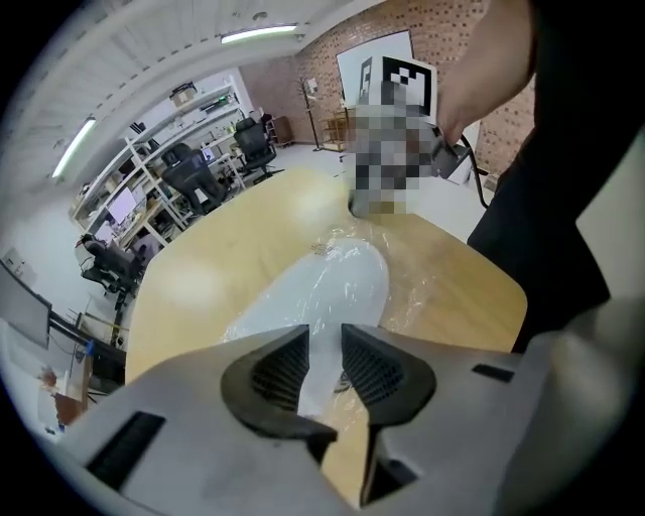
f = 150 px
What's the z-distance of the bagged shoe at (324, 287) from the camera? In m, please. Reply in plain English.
The depth at the bagged shoe at (324, 287) is 0.155 m.

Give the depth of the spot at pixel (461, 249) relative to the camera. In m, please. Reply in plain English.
The spot at pixel (461, 249) appears at a camera distance of 0.144 m.

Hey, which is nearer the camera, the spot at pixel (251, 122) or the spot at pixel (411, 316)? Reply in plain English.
Comparing the spot at pixel (251, 122) with the spot at pixel (411, 316), the nearer to the camera is the spot at pixel (411, 316).

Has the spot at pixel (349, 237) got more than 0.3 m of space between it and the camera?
No

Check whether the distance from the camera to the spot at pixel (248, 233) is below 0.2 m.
No

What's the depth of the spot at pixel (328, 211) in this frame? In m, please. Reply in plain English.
Relative to the camera, the spot at pixel (328, 211) sits at a depth of 0.248 m.

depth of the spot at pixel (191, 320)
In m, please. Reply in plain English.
From where the picture was taken, the spot at pixel (191, 320) is about 0.167 m away.

